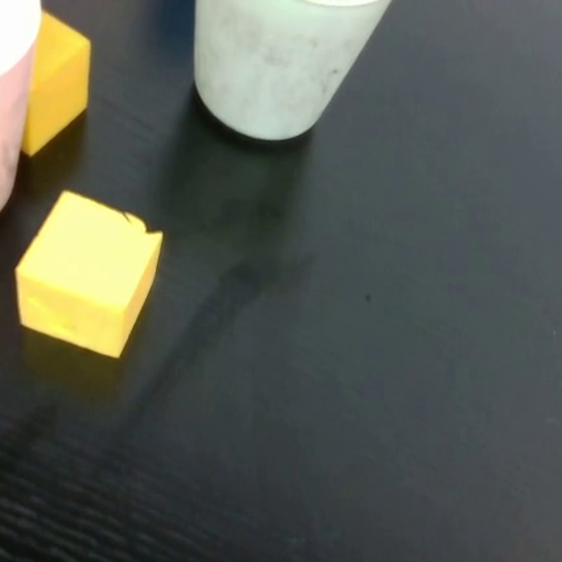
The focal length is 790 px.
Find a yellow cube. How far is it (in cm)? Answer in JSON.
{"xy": [85, 273], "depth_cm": 27.0}
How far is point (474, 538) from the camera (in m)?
0.314
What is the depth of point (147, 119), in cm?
35.7
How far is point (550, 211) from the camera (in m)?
0.417
